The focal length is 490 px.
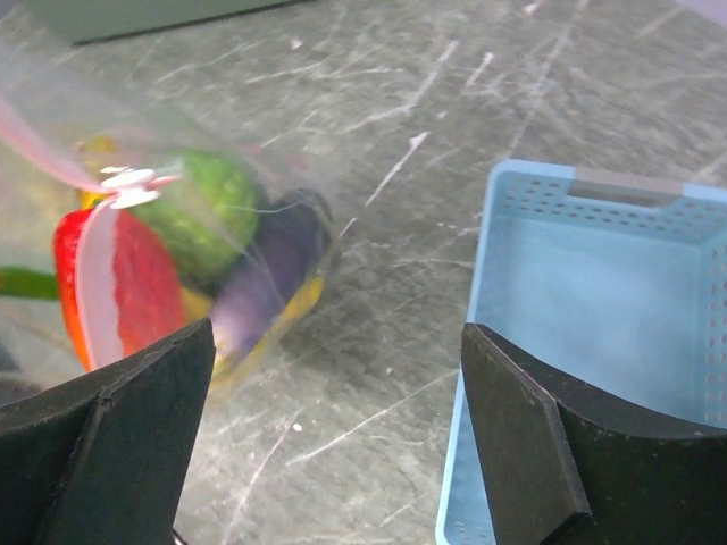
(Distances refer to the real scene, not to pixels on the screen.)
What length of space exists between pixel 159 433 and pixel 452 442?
0.27 metres

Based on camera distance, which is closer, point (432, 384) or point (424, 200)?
point (432, 384)

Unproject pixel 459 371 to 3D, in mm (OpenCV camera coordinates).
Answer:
(82, 84, 420)

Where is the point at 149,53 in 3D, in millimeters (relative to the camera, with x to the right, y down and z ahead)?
(-242, -247, 549)

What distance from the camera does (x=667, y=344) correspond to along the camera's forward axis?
1.391 feet

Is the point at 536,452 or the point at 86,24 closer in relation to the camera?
the point at 536,452

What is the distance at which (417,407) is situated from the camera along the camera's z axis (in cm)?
43.1

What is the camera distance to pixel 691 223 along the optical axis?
410mm

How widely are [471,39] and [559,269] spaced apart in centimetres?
26.2

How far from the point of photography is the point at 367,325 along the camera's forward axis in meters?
0.45

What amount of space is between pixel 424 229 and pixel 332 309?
0.378 ft

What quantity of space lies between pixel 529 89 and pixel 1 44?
1.988 ft

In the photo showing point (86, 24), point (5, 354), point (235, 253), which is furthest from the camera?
point (86, 24)

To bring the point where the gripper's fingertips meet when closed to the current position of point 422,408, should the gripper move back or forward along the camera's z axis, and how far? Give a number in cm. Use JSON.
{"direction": "forward", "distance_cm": 28.1}

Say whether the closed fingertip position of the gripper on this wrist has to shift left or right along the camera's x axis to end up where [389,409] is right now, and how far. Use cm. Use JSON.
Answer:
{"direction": "right", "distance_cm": 3.0}

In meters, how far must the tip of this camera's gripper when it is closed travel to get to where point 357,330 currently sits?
0.30

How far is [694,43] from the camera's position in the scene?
49.6 cm

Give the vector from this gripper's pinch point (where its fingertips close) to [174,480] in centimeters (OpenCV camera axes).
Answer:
(-3.7, 3.2, -3.3)

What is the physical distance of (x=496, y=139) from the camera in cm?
48.8

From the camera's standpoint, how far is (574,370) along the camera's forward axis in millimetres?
425

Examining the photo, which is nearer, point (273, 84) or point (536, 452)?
point (536, 452)

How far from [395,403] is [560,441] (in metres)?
0.37

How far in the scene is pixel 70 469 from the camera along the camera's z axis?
0.07 meters

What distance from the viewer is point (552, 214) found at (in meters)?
0.44

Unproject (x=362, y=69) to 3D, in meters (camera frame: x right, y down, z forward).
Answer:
(-0.001, -0.215, 0.520)

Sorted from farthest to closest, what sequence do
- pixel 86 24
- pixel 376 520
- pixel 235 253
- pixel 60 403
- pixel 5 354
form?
pixel 86 24 > pixel 5 354 > pixel 376 520 > pixel 235 253 > pixel 60 403

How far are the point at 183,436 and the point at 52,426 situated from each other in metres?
0.05
